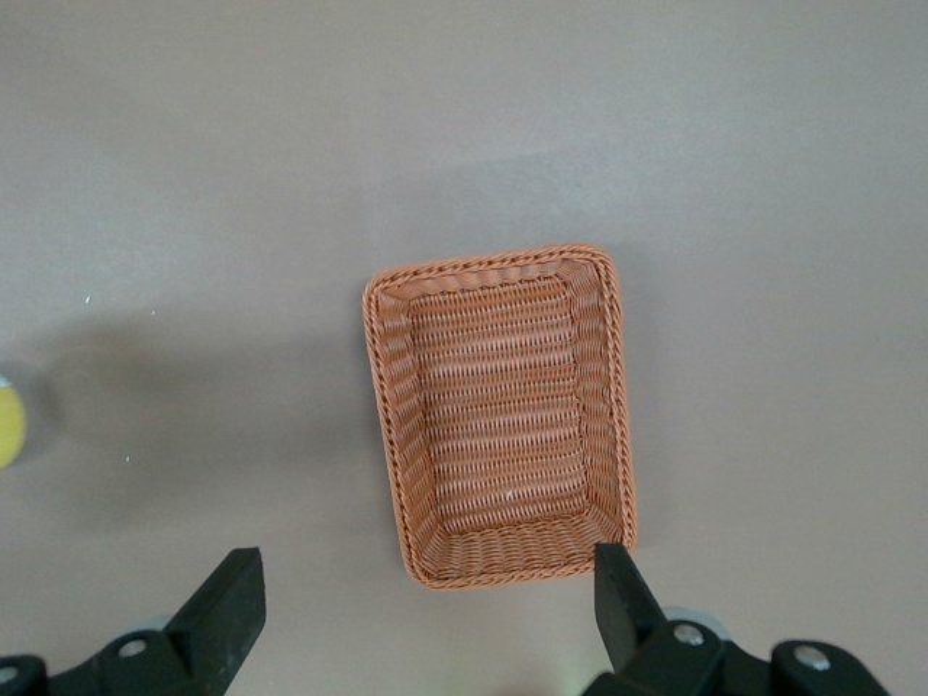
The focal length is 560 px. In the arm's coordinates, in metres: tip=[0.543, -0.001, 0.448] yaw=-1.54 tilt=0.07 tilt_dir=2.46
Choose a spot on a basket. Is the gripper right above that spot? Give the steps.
Basket: pixel (495, 351)
Going straight down, the gripper lands at: (472, 336)
Gap right in the picture ≈ 0.024 m
Gap up in the picture ≈ -0.017 m
Picture right, in the arm's axes = (cos(yaw), sin(yaw)) = (cos(-1.54), sin(-1.54)) = (0.031, -1.000)
Picture up, in the arm's axes = (-sin(yaw), cos(yaw)) = (1.000, 0.031)
Move = gap right × picture right + gap up × picture up = 0.024 × (0.031, -1.000) + (-0.017) × (1.000, 0.031) = (-0.016, -0.025) m
New position = tip + move = (0.543, -0.001) + (-0.016, -0.025) = (0.527, -0.026) m
Length of the move = √((-0.016)² + (-0.025)²) = 0.030 m
Lined up (within 0.02 m)? 0.030 ≥ 0.02, so no
